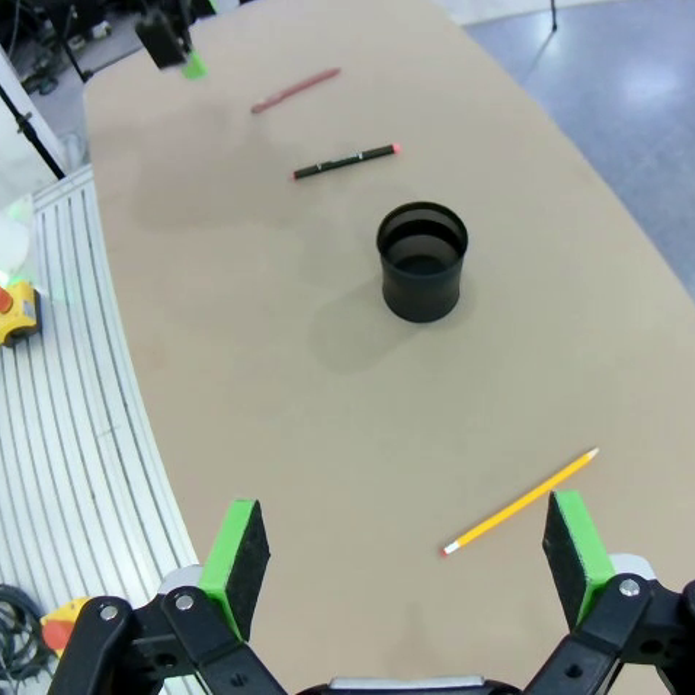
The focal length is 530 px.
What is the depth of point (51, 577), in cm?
57.9
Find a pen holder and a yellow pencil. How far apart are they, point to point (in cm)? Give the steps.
Pen holder: at (420, 236), depth ≈ 51.7 cm
Yellow pencil: at (586, 458), depth ≈ 48.4 cm
Gap in the image plane ≈ 27.1 cm
Depth gap = 51.7 − 48.4 = 3.3 cm
Straight-line distance = √(gap in the image plane² + depth gap²) = √(27.1² + 3.3²) = 27.3 cm
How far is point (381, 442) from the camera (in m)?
0.50
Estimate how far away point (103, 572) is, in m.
0.58
